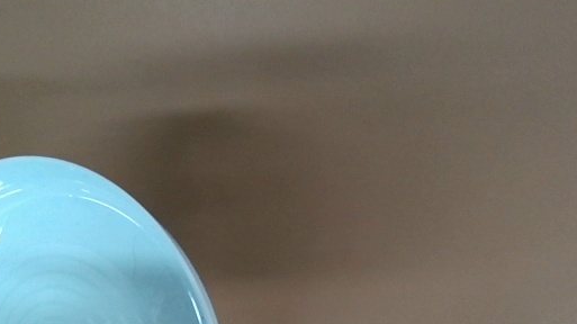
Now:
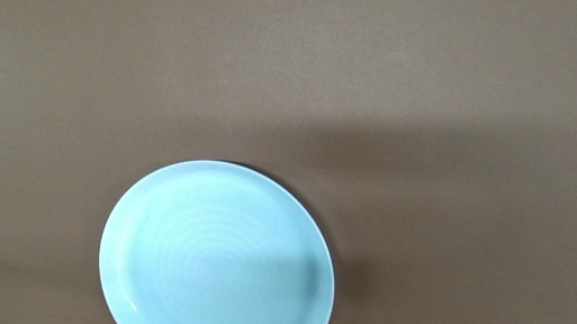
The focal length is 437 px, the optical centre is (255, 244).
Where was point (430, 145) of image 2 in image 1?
out of view
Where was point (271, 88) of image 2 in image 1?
out of view
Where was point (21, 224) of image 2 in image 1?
[30, 34]
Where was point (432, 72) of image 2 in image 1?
out of view
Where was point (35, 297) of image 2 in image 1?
[55, 109]
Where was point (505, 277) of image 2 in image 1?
[447, 12]
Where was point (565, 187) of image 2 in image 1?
out of view
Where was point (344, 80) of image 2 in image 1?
out of view
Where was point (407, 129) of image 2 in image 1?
out of view
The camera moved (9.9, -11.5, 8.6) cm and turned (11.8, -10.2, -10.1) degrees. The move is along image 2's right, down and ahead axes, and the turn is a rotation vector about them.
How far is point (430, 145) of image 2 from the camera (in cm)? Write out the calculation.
In image 1: out of view, so can't triangulate
Estimated depth ≈ 28.7 cm
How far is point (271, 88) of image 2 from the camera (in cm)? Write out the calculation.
In image 1: out of view, so can't triangulate
Estimated depth ≈ 29.6 cm
